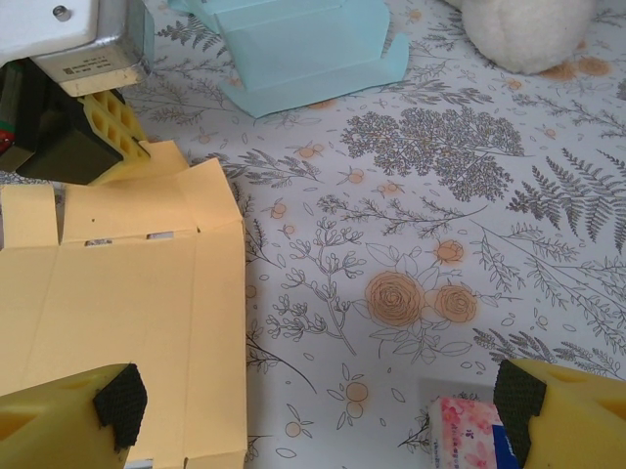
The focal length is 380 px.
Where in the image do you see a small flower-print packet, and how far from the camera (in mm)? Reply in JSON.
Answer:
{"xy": [469, 430], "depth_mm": 193}

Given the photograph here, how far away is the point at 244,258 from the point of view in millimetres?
260

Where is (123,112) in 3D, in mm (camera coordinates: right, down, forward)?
(-121, -77, 239)

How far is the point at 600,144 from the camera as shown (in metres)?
0.328

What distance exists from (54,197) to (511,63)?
0.404 m

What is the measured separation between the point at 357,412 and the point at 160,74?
1.148 ft

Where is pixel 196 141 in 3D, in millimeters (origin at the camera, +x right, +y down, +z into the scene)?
(-103, -80, 328)

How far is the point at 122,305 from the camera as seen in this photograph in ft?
0.828

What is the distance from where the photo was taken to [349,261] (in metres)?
0.271

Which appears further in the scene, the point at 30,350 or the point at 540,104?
the point at 540,104

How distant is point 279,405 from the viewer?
0.223 m

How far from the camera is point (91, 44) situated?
148 mm

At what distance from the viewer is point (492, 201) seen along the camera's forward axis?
0.973 ft

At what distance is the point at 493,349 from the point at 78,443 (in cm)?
23.3

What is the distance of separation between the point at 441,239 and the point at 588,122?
197 millimetres

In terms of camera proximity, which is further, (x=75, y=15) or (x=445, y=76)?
(x=445, y=76)

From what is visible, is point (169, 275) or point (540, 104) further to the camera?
point (540, 104)

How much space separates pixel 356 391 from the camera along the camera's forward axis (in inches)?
8.92
